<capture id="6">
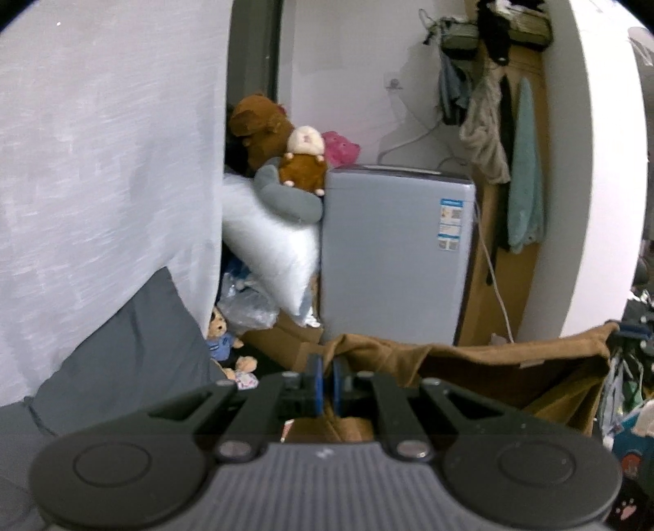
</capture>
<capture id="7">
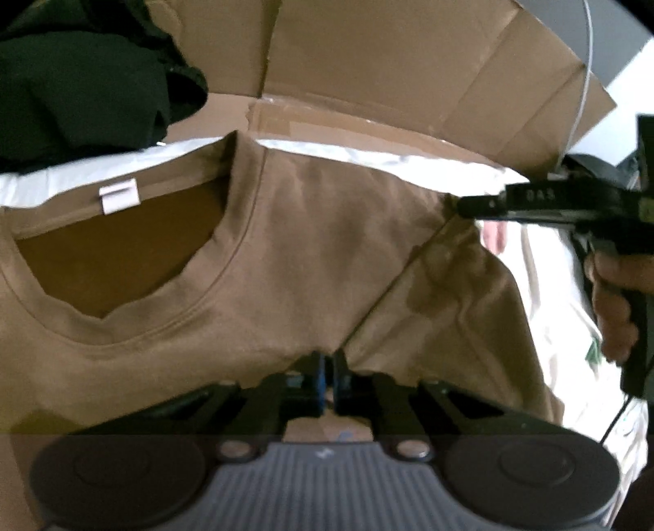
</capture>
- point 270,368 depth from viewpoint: 15 cm
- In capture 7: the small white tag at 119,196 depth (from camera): 15 cm
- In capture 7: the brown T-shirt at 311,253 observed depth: 18 cm
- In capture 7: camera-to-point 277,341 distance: 16 cm
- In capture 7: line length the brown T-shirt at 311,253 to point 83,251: 14 cm
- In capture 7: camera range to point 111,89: 15 cm
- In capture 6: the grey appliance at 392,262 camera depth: 89 cm
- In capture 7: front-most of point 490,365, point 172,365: Point 172,365
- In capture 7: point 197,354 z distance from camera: 14 cm
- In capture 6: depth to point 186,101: 65 cm
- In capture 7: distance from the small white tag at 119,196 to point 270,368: 14 cm
